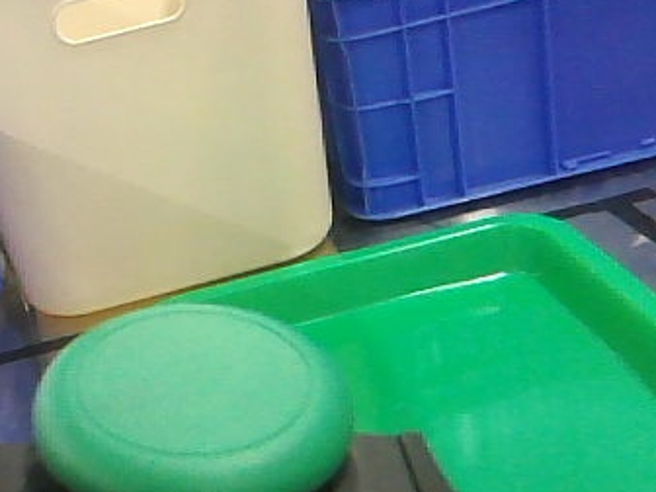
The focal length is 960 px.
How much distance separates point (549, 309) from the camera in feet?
1.793

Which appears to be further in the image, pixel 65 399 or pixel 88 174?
pixel 88 174

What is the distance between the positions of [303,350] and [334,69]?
0.540m

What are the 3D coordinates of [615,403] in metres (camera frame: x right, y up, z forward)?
(0.129, -0.072, 0.461)

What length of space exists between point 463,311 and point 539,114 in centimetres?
18.2

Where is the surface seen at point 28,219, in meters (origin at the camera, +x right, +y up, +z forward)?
(-0.187, 0.017, 0.587)

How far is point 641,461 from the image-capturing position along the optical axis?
42.3 centimetres

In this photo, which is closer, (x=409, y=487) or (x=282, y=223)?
(x=409, y=487)

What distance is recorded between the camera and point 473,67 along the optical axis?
0.651 metres

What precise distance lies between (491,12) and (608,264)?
19.9 centimetres

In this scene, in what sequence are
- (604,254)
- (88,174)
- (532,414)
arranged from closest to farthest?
(532,414) → (604,254) → (88,174)

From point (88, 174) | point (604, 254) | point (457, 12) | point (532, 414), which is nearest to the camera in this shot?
point (532, 414)

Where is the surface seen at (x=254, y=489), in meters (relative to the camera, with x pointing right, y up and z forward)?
(-0.008, -0.026, 0.102)

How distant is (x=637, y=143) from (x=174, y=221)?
12.74 inches

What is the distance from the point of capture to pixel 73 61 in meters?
0.548

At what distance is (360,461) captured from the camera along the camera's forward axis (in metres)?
0.112

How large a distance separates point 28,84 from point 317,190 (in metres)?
0.202

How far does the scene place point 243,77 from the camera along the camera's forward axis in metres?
0.584

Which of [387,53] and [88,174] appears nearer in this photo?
[88,174]

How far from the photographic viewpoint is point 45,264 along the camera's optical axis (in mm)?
604

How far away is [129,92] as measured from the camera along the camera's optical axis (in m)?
0.565

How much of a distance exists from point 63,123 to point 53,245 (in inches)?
3.21

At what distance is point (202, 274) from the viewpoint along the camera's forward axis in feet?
2.078
